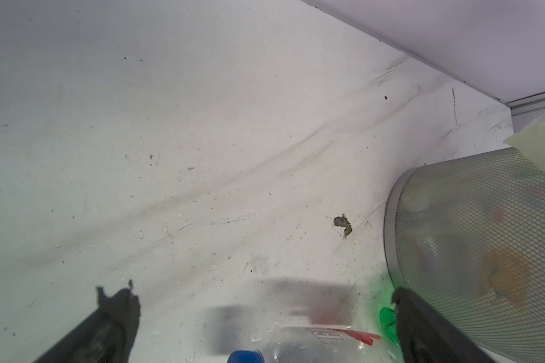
| L/R offset from the fingertips to the small brown scrap located at (343, 224) | Right: 9.2 cm |
| the small brown scrap located at (343, 224) along-axis offset from the jaw tips | 18.9 cm |
